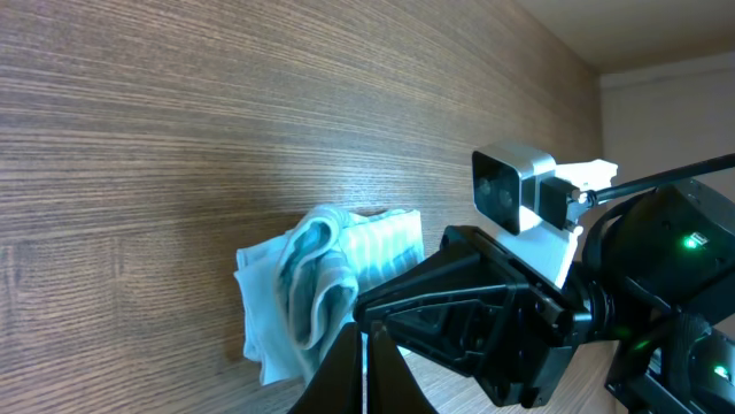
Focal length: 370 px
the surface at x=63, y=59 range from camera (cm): 16.2
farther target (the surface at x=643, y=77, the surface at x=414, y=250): surface at x=643, y=77
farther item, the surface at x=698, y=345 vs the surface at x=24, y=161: surface at x=698, y=345
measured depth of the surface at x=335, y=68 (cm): 27.4
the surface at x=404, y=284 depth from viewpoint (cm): 20.3
